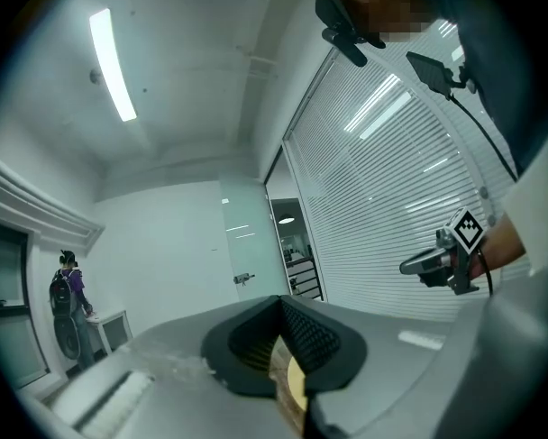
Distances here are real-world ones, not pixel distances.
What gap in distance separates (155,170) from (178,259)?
5.283 ft

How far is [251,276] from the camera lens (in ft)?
4.389

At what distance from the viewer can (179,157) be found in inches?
80.92

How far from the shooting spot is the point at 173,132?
1780 millimetres

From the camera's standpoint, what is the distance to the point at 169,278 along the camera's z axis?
4.778 ft

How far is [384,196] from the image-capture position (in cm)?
58.0

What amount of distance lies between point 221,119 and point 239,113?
1.279 ft

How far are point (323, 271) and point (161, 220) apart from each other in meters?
2.148

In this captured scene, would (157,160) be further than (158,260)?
Yes

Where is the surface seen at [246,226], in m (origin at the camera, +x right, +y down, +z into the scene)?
(-0.319, 0.083, 1.560)

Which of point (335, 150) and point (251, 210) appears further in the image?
point (251, 210)

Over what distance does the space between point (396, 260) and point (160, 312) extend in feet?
8.120

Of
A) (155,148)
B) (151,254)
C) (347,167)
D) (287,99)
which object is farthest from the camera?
(155,148)

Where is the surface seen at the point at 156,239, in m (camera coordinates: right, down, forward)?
(-1.642, 0.265, 1.540)

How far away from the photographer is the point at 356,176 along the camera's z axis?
71.7cm

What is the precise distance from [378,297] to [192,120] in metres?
3.027

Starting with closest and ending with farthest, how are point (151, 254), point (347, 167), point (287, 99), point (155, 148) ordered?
point (347, 167), point (287, 99), point (151, 254), point (155, 148)

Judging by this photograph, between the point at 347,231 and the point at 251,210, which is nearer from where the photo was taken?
the point at 347,231

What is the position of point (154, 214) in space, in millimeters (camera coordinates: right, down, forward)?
(-1744, -79, 1615)

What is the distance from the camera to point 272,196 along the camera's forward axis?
230.7 cm

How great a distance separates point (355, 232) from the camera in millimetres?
772

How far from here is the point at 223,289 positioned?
1.638m

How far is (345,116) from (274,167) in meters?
1.168
